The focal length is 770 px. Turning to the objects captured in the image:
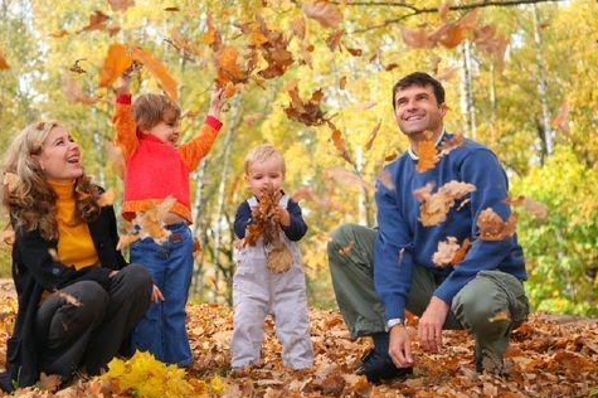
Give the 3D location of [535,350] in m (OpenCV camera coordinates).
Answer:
(1.40, 0.90, 4.60)

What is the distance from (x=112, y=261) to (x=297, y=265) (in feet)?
3.24

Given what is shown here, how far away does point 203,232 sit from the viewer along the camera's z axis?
2368 centimetres

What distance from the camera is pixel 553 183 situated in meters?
16.1

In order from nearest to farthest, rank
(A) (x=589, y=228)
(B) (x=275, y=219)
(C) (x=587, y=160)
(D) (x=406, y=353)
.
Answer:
(D) (x=406, y=353) → (B) (x=275, y=219) → (A) (x=589, y=228) → (C) (x=587, y=160)

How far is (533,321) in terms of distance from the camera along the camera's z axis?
6.09m

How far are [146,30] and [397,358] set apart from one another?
15471 mm

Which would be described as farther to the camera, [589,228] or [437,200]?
[589,228]

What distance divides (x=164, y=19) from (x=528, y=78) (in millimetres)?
11534

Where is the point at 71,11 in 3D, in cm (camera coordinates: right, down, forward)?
(-567, -465, 1897)

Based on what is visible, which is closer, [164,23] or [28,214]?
[28,214]

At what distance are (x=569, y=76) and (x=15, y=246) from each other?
2017 cm

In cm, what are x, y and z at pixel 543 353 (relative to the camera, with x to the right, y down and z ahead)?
(141, 89, 450)

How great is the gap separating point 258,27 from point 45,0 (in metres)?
16.6

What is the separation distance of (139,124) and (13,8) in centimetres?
1908

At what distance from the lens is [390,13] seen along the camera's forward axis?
12.2 metres

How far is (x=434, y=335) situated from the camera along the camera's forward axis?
3.18 meters

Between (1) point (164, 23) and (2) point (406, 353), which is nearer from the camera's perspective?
(2) point (406, 353)

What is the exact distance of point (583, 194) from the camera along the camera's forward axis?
15.0 meters

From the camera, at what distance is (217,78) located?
4.41m

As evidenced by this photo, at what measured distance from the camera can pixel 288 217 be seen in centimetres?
404

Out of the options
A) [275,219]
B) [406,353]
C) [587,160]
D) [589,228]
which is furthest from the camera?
[587,160]

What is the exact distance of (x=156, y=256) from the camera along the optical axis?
4196 mm
